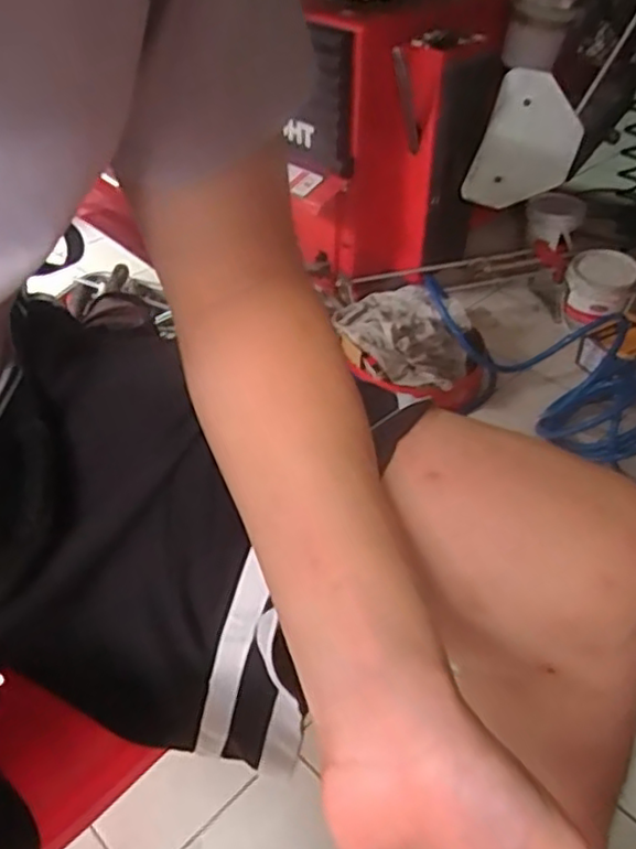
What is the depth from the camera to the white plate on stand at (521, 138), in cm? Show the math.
Edge pixels: (550, 72), (498, 209)
Actual size across the line of sight ≈ 25.1 cm
Size in the image = √((550 - 498)² + (209 - 72)²) = 147 px
Focal length ≈ 710 px
Depth = focal length · actual size / size in the image = 710 · 25.1 / 147 = 121.2 cm
